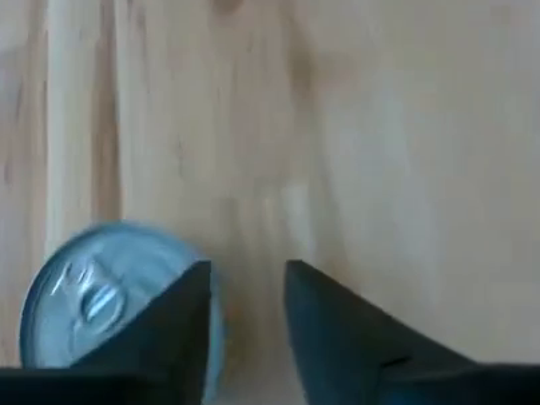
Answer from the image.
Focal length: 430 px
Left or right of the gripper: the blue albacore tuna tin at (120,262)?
left
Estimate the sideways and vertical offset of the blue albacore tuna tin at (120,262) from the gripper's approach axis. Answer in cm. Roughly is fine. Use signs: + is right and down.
[-5, 2]
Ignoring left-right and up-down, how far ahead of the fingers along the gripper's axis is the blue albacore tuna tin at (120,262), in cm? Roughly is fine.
5
